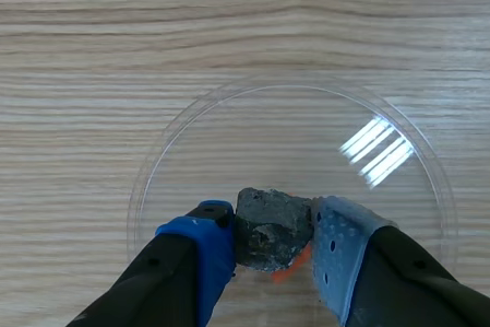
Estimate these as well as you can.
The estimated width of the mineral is 0.025m.
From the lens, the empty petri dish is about 0.138m away.
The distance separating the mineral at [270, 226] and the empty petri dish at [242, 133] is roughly 0.031m.
